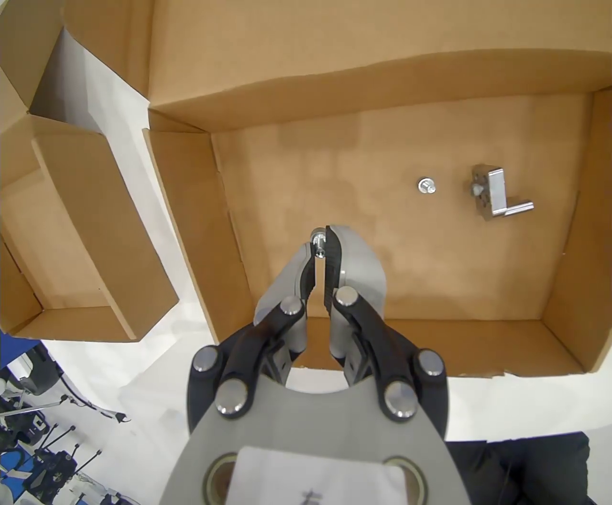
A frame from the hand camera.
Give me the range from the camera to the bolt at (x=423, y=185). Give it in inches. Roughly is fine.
About 7in.
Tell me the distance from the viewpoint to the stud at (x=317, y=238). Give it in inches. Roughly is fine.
About 5in.
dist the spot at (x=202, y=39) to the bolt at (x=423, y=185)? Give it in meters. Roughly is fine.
I'd say 0.18m.
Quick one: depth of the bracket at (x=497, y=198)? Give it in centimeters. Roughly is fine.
16cm, roughly.
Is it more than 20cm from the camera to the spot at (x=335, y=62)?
No
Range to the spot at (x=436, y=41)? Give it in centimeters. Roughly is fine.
That's 11cm.
